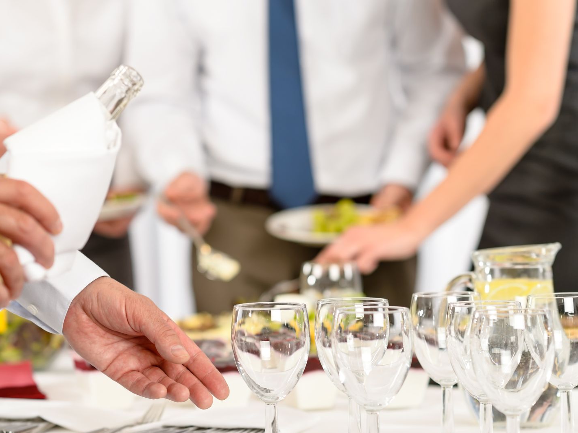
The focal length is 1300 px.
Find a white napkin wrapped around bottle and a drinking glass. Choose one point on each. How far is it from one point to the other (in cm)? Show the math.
White napkin wrapped around bottle: pixel (66, 173), depth ≈ 96.8 cm
Drinking glass: pixel (512, 376), depth ≈ 102.3 cm
Difference across the image ≈ 37.9 cm
Depth difference = 102.3 - 96.8 = 5.5 cm
Total distance = √(difference across the image² + depth difference²) = √(37.9² + 5.5²) = 38.3 cm
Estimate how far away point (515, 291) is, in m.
1.34
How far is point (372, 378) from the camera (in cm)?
106.7
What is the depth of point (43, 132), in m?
0.97
